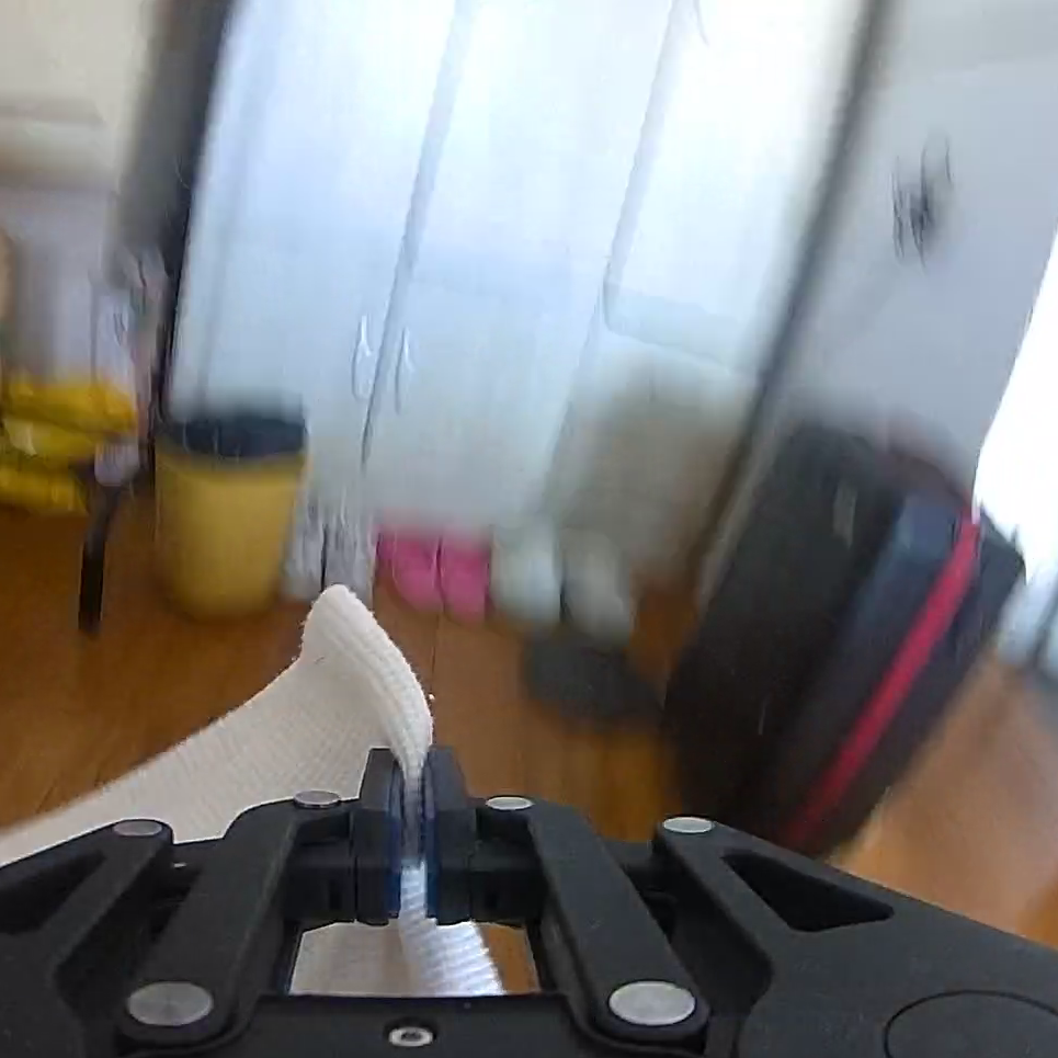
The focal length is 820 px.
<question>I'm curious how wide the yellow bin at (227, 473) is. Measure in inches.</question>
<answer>About 7.8 in across.</answer>
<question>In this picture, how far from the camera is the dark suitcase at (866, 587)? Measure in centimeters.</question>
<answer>That's 71.7 cm.</answer>
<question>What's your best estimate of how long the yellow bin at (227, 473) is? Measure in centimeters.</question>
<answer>Roughly 29.7 cm.</answer>
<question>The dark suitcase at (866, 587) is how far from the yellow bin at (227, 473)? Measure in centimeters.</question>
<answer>About 79.7 cm apart.</answer>
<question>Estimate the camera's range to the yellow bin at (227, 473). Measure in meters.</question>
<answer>The yellow bin at (227, 473) sits about 1.078 m away.</answer>
